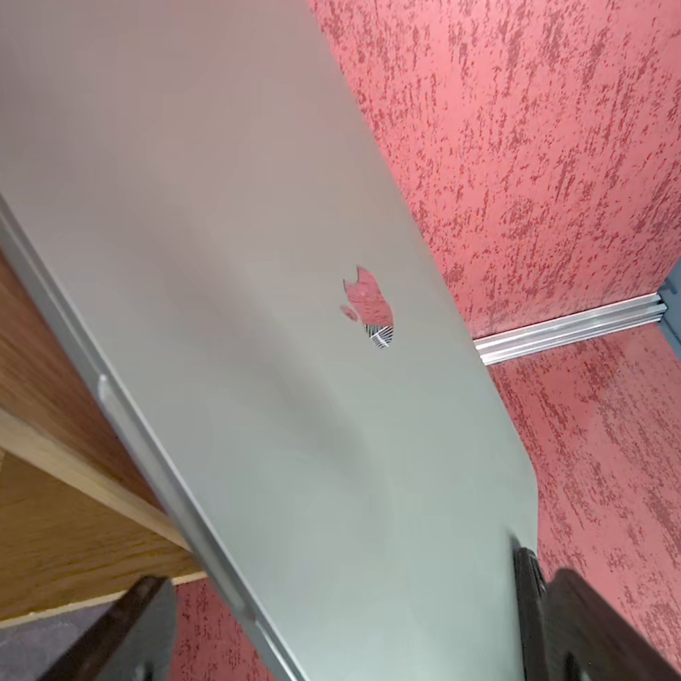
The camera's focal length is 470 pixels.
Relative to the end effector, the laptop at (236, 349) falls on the left.
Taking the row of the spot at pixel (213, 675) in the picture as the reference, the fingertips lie above it.
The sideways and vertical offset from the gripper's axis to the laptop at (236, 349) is 0.030 m left and 0.032 m up.
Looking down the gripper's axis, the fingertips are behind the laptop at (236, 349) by 0.038 m.
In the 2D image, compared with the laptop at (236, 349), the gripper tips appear lower.
